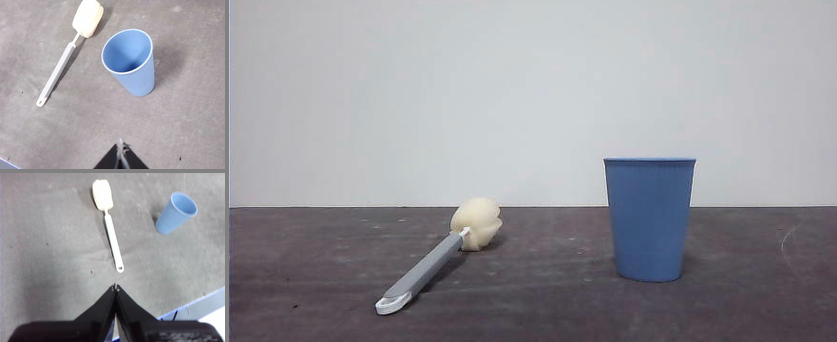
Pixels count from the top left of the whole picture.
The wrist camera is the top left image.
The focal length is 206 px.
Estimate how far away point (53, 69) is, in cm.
49.8
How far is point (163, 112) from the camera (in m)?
0.376
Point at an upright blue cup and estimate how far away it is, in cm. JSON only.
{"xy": [131, 61], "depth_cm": 39.4}
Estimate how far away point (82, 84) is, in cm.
45.4
